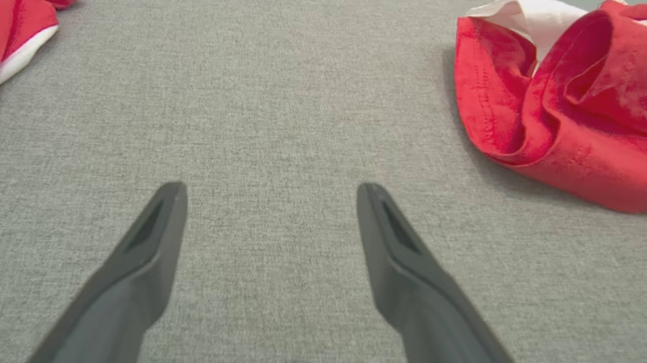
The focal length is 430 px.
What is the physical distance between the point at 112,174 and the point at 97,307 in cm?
12.6

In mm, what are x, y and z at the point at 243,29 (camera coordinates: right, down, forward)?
(-54, -103, 282)

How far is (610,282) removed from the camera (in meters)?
0.199

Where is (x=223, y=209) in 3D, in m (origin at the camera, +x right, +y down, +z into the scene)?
(-0.042, 0.012, 0.178)

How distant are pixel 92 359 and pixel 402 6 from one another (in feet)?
1.180

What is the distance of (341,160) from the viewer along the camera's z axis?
211 mm

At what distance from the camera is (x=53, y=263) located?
14.6 cm

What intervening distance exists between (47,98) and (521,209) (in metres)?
0.240

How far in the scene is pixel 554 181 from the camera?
0.219 meters

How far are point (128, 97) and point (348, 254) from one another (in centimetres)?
13.9

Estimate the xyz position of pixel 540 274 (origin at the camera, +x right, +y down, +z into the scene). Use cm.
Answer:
(9.0, 3.9, 19.3)

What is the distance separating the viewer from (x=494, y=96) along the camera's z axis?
0.249 meters

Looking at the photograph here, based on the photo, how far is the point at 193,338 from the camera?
0.143 meters

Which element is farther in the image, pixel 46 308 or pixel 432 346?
pixel 46 308

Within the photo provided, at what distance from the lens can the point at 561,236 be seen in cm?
21.0

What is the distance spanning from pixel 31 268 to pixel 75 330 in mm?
106

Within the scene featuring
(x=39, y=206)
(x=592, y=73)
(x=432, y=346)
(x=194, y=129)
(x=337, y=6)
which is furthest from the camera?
(x=337, y=6)

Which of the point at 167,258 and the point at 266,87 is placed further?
the point at 266,87

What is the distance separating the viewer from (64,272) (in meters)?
0.145

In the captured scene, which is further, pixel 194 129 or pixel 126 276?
pixel 194 129

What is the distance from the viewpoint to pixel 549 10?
0.260m

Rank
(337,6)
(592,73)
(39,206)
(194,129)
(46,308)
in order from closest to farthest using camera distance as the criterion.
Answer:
(46,308) < (39,206) < (194,129) < (592,73) < (337,6)

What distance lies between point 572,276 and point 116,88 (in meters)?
0.235
